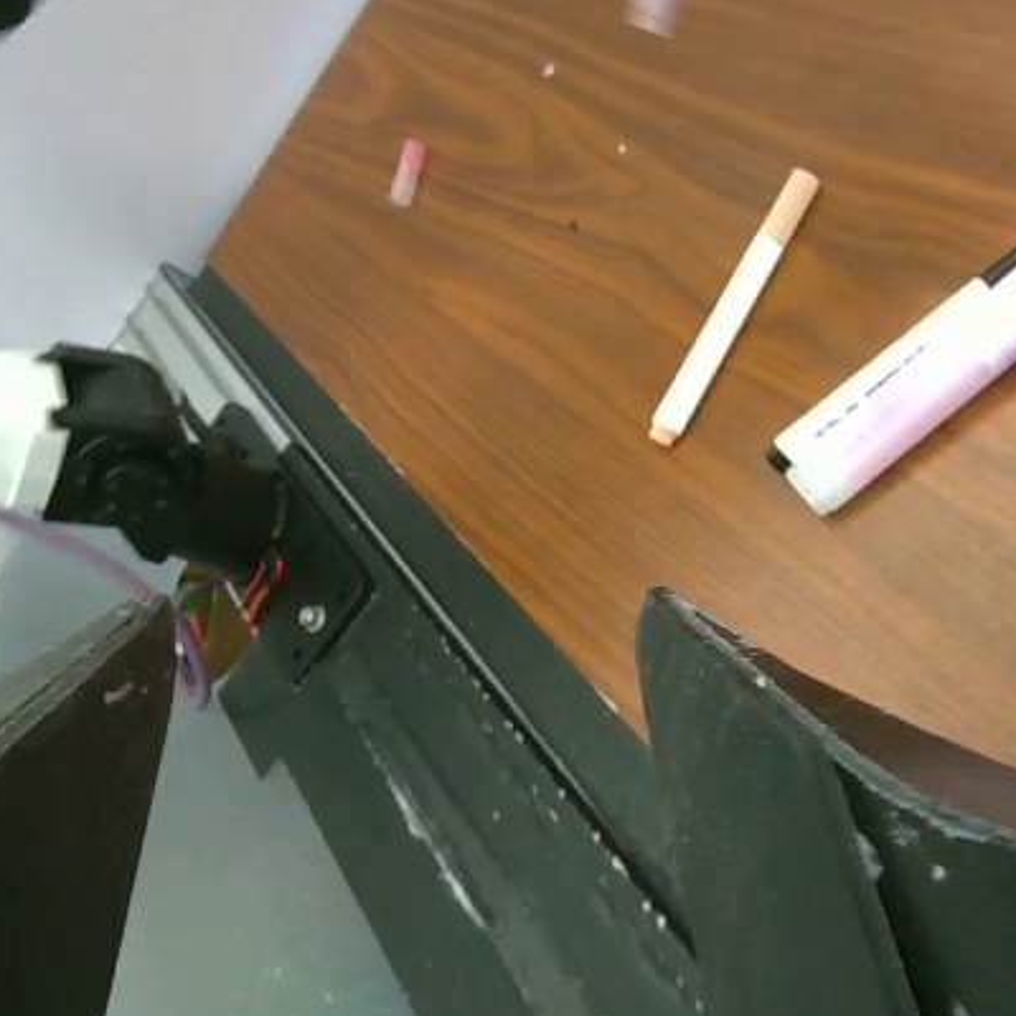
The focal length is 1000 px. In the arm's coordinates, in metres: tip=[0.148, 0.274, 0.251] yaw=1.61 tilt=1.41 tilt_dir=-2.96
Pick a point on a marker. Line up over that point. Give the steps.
Marker: pixel (951, 367)
Spot straight below the gripper: (936, 812)
Error right in the image ~ 0.041 m
Error up in the image ~ 0.134 m
Image right, in the arm's axes = (cos(yaw), sin(yaw)) = (cos(1.61), sin(1.61)) = (-0.039, 0.999)
Image up, in the arm's axes = (-sin(yaw), cos(yaw)) = (-0.999, -0.039)
Move = error right * image right + error up * image up = 0.041 * (-0.039, 0.999) + 0.134 * (-0.999, -0.039) = (-0.135, 0.036) m
Target = tip + move = (0.148, 0.274) + (-0.135, 0.036) = (0.013, 0.310) m
Length of the move = sqrt((-0.135)**2 + 0.036**2) = 0.140 m
Lined up before the move (within 0.02 m)? 0.140 >= 0.02, so no
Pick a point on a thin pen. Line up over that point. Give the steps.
Thin pen: pixel (732, 306)
Spot straight below the gripper: (936, 812)
Error right in the image ~ -0.028 m
Error up in the image ~ 0.199 m
Image right, in the arm's axes = (cos(yaw), sin(yaw)) = (cos(1.61), sin(1.61)) = (-0.039, 0.999)
Image up, in the arm's axes = (-sin(yaw), cos(yaw)) = (-0.999, -0.039)
Move = error right * image right + error up * image up = -0.028 * (-0.039, 0.999) + 0.199 * (-0.999, -0.039) = (-0.198, -0.036) m
Target = tip + move = (0.148, 0.274) + (-0.198, -0.036) = (-0.050, 0.238) m
Length of the move = sqrt((-0.198)**2 + (-0.036)**2) = 0.201 m
Lined up before the move (within 0.02 m)? 0.201 >= 0.02, so no
